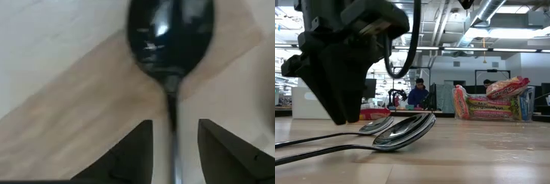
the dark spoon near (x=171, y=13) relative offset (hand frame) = Left: 0.4 centimeters, then up: 5.0 centimeters, then forward: 0.2 centimeters.
